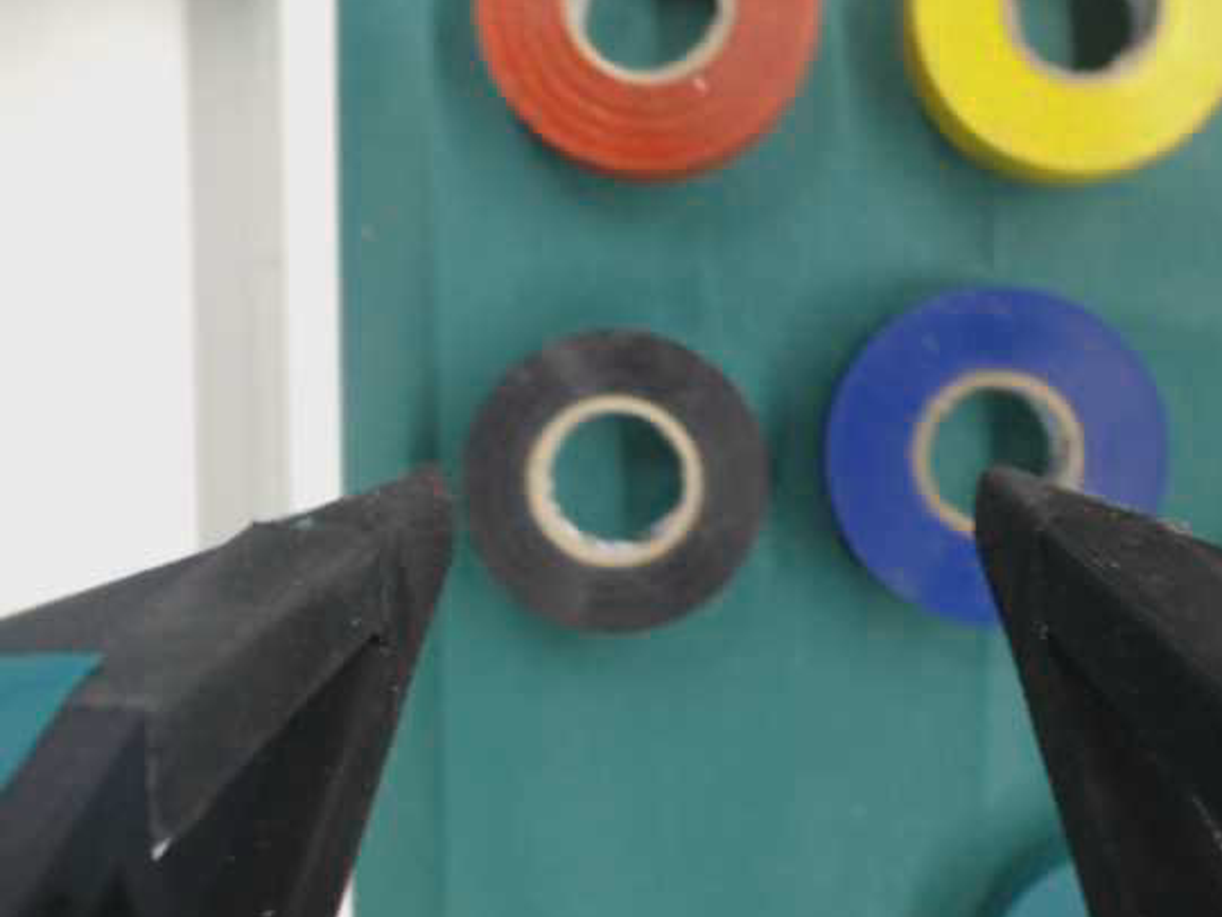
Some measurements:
Input: I'd like to know the width of the black tape at <583, 595>. Use cm. Format: JSON
Output: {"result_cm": 6.6}
Input: What's the camera's distance to the yellow roll at <1031, 118>? Use cm. Format: JSON
Output: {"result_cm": 31.4}
Input: Need depth of the green cloth at <805, 757> from the camera. Use cm. Format: JSON
Output: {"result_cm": 33.4}
